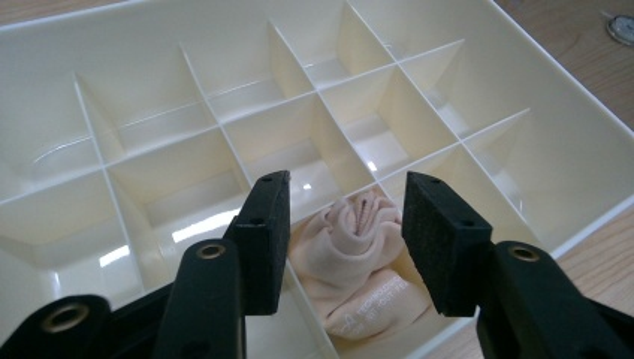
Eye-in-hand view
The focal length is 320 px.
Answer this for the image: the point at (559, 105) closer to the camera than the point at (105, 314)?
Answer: No
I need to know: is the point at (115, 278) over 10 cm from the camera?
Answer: Yes
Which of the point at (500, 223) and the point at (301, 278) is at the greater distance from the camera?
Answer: The point at (500, 223)
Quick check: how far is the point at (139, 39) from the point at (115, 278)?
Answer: Roughly 12.9 cm
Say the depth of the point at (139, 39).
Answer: Roughly 17.3 cm
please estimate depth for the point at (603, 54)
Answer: Roughly 30.2 cm
